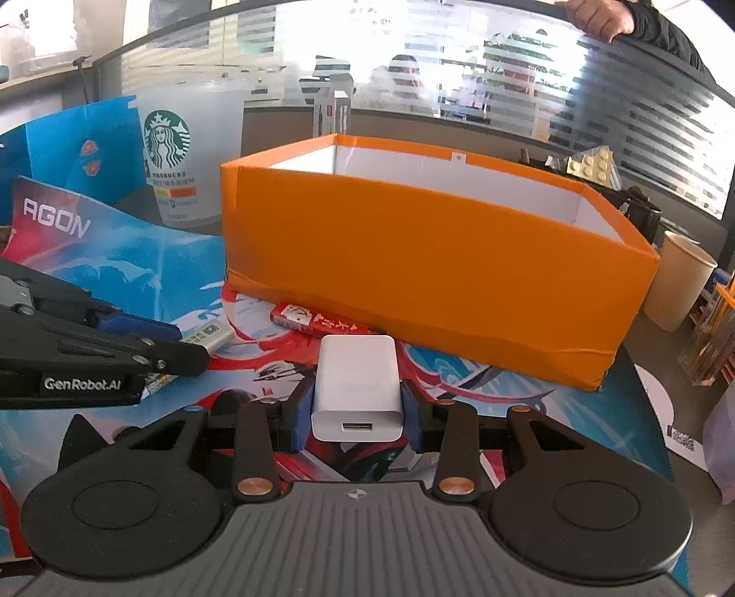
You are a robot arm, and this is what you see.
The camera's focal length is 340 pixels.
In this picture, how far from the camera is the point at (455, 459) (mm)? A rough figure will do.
66 millimetres.
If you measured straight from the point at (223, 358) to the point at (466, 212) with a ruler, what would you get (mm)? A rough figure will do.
165 millimetres.
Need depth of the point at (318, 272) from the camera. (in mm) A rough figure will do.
217 millimetres.
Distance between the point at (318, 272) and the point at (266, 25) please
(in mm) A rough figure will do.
516 millimetres.
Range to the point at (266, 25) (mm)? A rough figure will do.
426 millimetres.
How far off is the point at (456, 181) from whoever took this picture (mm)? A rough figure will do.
333 millimetres.
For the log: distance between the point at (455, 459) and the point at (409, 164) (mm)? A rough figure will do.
333 millimetres.
